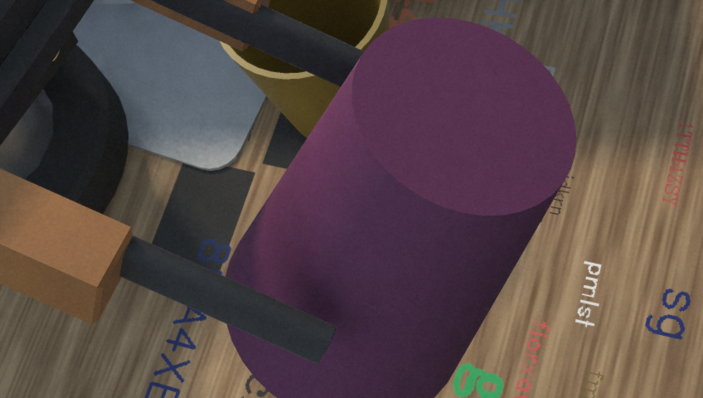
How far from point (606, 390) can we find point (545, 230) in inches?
3.30

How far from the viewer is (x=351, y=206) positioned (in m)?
0.224

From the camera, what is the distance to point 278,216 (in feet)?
0.836

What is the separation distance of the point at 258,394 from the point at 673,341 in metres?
0.199

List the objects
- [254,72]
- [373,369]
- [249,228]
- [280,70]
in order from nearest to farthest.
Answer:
[373,369] < [249,228] < [254,72] < [280,70]

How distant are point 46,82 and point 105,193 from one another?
74 mm

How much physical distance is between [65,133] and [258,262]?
32.7cm

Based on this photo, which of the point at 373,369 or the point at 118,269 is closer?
the point at 118,269

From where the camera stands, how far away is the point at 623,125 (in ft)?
1.797

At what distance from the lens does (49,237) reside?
227mm

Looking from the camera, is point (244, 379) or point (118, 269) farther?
point (244, 379)

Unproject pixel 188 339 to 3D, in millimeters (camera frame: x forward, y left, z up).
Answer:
(547, 82, -71)

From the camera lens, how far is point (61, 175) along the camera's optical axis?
555 mm

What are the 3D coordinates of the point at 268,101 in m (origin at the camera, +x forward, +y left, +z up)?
(0.593, 0.046, 0.053)

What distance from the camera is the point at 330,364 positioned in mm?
263

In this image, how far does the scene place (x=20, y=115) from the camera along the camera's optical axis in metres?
0.519

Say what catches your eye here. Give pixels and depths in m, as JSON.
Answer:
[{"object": "cup", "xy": [407, 210], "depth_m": 0.214}]

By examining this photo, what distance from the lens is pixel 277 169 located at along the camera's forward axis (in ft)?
1.888
